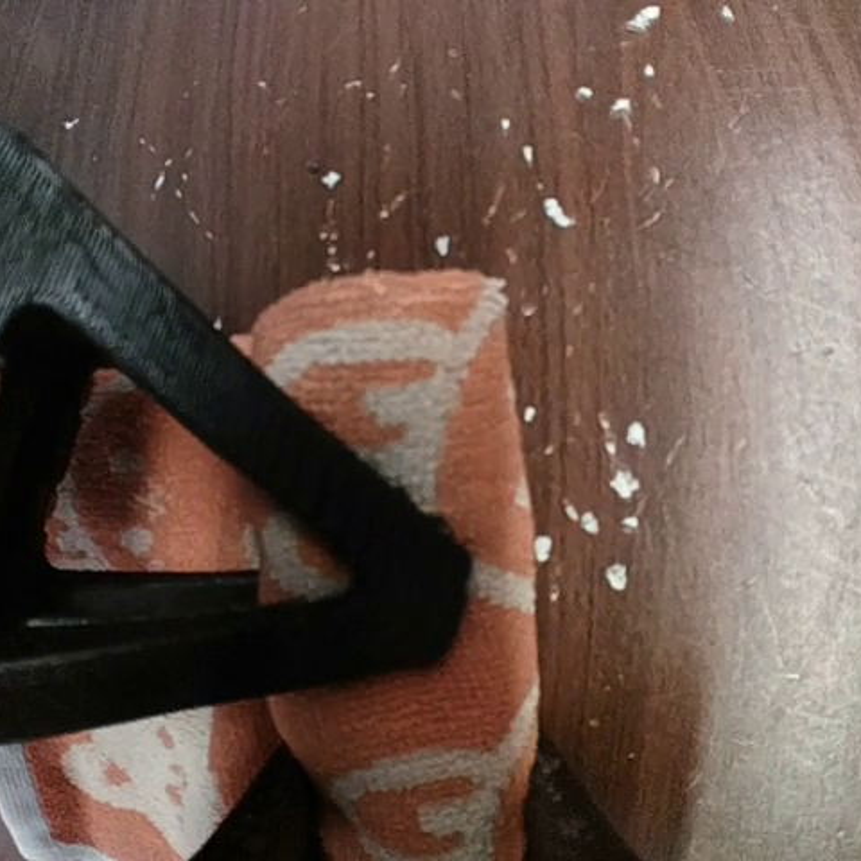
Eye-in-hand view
- distance, fingertips to the orange towel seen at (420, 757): 3 centimetres.
